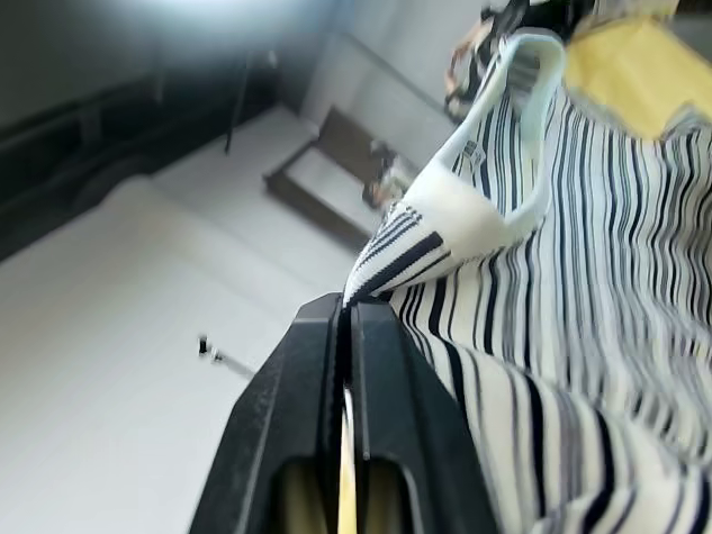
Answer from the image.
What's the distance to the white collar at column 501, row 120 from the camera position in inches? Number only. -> 5.6
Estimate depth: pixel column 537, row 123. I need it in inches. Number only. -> 5.5
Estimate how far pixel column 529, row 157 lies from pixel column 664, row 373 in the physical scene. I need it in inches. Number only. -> 4.3
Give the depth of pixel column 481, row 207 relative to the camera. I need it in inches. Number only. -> 3.9
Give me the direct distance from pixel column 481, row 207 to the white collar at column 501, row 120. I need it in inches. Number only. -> 2.5
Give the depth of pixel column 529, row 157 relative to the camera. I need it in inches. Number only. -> 5.3
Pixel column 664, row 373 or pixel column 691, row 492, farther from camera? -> pixel column 664, row 373
